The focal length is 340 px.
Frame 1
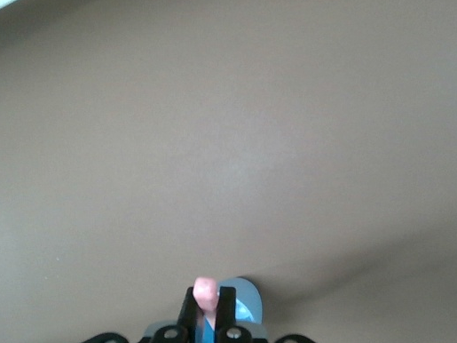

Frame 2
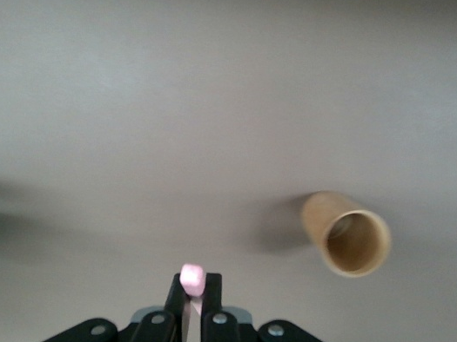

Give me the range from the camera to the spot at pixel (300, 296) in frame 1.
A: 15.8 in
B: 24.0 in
A
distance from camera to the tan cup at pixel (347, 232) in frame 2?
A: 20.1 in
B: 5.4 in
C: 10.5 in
A
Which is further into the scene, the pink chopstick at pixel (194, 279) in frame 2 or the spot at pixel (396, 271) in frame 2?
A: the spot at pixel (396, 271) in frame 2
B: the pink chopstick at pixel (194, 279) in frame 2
A
